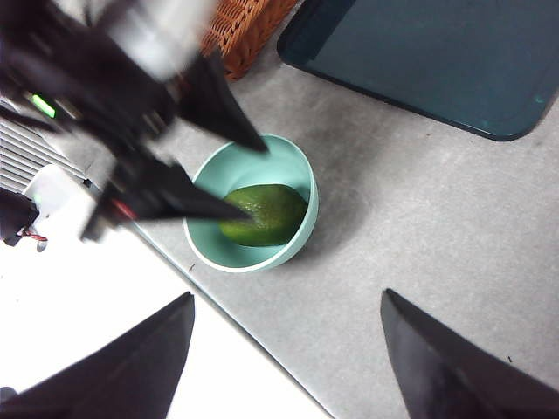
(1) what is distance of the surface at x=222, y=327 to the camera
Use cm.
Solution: From the viewpoint of this photo, the surface at x=222, y=327 is 35.3 centimetres away.
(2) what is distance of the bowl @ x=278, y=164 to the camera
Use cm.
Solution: From the viewpoint of this photo, the bowl @ x=278, y=164 is 36.0 centimetres away.
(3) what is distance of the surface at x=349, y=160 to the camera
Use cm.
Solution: From the viewpoint of this photo, the surface at x=349, y=160 is 35.8 centimetres away.
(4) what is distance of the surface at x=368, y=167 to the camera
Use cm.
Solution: From the viewpoint of this photo, the surface at x=368, y=167 is 34.8 centimetres away.
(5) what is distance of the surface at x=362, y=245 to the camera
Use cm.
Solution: From the viewpoint of this photo, the surface at x=362, y=245 is 32.6 centimetres away.
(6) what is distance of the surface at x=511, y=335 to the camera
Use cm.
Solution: From the viewpoint of this photo, the surface at x=511, y=335 is 26.5 centimetres away.
